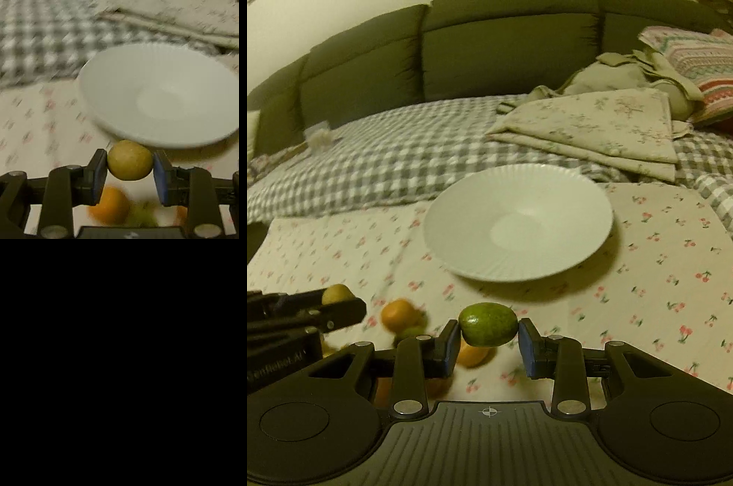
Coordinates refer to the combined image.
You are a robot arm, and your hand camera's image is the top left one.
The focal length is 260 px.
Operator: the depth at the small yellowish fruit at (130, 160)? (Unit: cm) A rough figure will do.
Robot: 15 cm
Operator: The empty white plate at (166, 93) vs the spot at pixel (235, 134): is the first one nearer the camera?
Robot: nope
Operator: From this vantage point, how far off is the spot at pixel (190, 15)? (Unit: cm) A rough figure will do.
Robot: 47 cm
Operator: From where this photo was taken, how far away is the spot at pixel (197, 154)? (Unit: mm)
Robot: 281 mm
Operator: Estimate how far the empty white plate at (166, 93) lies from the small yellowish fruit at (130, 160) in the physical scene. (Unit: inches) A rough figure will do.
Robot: 9 in
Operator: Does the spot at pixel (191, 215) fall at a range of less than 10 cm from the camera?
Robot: yep
